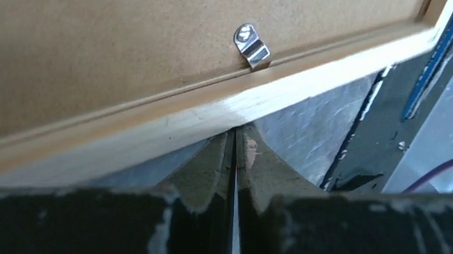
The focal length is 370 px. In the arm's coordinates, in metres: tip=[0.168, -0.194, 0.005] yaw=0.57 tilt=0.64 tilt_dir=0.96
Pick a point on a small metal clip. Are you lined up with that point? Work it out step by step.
Small metal clip: pixel (252, 47)
Spot straight below the gripper: (234, 119)
Gap right in the picture ≈ 0.007 m
Gap up in the picture ≈ 0.033 m
Picture right, in the arm's axes = (cos(yaw), sin(yaw)) = (cos(0.57), sin(0.57)) = (0.842, 0.540)
Picture up, in the arm's axes = (-sin(yaw), cos(yaw)) = (-0.540, 0.842)
Move = gap right × picture right + gap up × picture up = 0.007 × (0.842, 0.540) + 0.033 × (-0.540, 0.842) = (-0.012, 0.032) m
Goal = tip + move = (0.168, -0.194) + (-0.012, 0.032) = (0.156, -0.162) m
Length of the move = √((-0.012)² + 0.032²) = 0.034 m
Lined up (within 0.02 m)? 0.034 ≥ 0.02, so no
